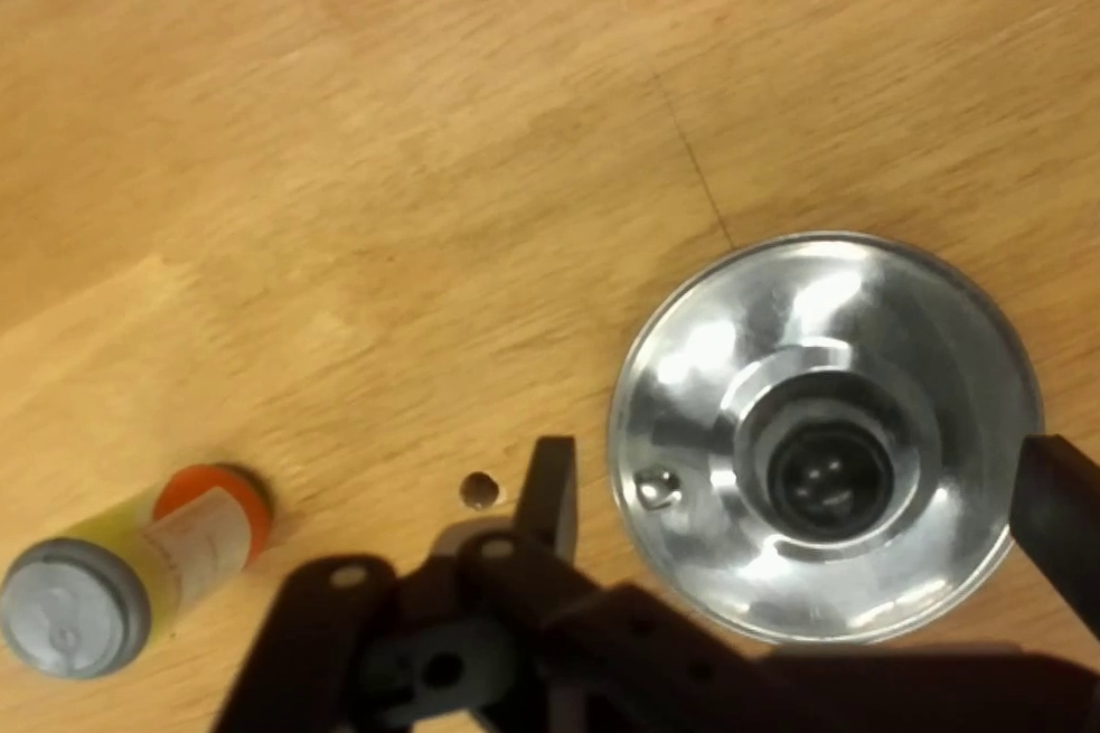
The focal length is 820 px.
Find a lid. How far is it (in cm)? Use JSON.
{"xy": [824, 416], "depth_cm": 16.3}
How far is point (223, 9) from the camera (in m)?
0.181
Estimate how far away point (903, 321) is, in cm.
17.2
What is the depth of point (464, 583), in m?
0.109
